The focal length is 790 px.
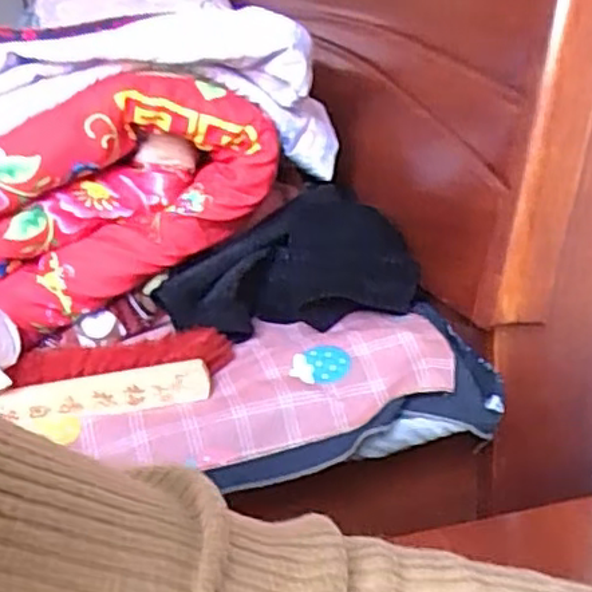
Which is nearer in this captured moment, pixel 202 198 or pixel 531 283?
pixel 531 283

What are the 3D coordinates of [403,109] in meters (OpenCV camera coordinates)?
(0.113, -0.193, 0.842)

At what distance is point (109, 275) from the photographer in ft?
2.46

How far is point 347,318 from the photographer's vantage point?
757 millimetres

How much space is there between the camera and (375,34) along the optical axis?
0.97m

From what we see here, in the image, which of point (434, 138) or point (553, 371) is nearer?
point (553, 371)

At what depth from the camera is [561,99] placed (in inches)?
23.91

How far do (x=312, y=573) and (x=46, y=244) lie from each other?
57.3 centimetres

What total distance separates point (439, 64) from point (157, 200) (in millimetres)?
299

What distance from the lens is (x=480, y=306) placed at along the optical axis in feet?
2.16

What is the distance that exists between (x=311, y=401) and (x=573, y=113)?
1.017ft

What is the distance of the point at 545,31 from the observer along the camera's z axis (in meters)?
0.59

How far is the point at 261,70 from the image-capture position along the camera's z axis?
81.2cm

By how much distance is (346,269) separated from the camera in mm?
763

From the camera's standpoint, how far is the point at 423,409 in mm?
644

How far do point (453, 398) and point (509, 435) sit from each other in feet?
0.30

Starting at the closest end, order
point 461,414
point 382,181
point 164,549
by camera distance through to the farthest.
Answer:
point 164,549 < point 461,414 < point 382,181

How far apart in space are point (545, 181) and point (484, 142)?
99 millimetres

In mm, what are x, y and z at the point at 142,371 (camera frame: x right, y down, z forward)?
(-126, 64, 664)

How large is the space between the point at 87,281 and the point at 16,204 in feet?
0.29

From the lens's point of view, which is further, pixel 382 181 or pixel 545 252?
pixel 382 181

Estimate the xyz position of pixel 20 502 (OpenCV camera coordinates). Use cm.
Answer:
(-7.3, 5.5, 21.2)

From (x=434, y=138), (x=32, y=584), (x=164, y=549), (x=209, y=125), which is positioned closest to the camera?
(x=32, y=584)
